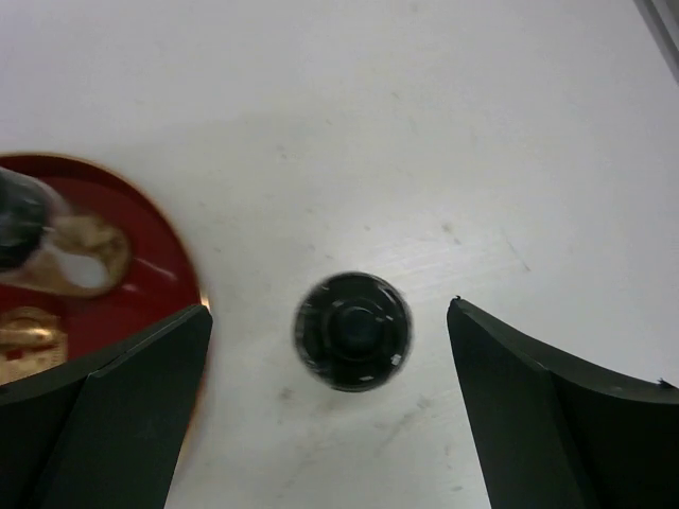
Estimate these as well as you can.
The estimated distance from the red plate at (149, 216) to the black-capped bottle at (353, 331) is 22.1 cm.
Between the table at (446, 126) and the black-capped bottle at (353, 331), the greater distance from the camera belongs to the table.
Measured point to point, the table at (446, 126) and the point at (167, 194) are 23.3 cm apart.
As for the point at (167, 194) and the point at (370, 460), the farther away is the point at (167, 194).
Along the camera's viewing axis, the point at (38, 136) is 34.8 cm out.
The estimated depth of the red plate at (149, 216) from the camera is 32.4 cm.
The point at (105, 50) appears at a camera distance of 36.5 cm.
